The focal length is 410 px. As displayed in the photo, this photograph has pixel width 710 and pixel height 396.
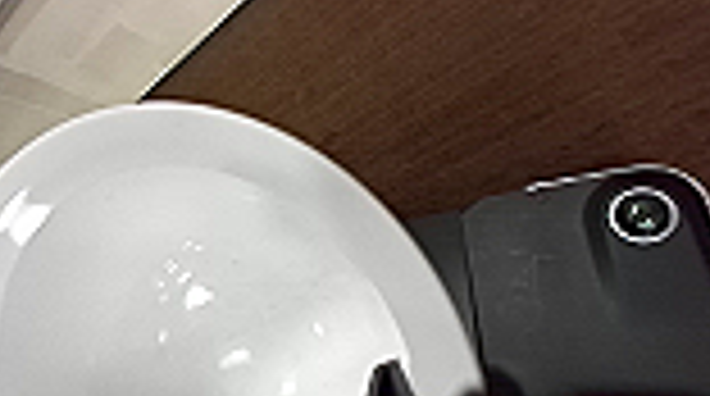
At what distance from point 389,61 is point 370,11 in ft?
0.414

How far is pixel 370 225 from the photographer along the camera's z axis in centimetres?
14.4

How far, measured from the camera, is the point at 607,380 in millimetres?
374

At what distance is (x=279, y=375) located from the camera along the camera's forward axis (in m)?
0.159

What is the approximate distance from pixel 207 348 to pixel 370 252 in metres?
0.075

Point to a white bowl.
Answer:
[193,284]

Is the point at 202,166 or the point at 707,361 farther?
the point at 707,361

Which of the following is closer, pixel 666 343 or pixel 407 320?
pixel 407 320

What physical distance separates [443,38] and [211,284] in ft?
2.428

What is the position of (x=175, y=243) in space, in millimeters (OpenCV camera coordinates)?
(-72, 18, 165)

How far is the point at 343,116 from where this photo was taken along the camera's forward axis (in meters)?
0.888

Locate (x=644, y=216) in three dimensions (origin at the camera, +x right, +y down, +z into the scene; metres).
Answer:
(0.273, 0.017, 0.386)

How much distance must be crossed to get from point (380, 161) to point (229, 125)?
71.3 centimetres

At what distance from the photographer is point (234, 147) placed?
0.148 metres

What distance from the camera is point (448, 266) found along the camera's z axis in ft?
1.717

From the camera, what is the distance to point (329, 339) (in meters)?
0.161

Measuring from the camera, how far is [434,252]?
1.813 feet

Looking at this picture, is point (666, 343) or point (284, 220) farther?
point (666, 343)
